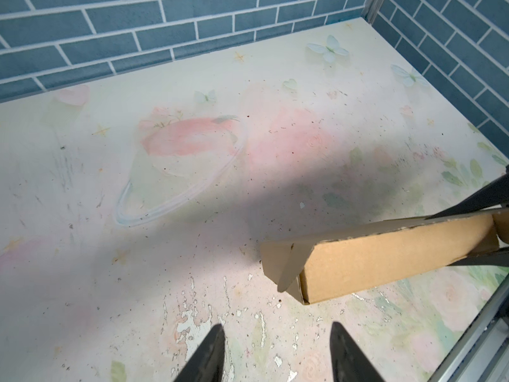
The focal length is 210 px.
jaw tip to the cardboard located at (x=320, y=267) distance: 2.7 in.
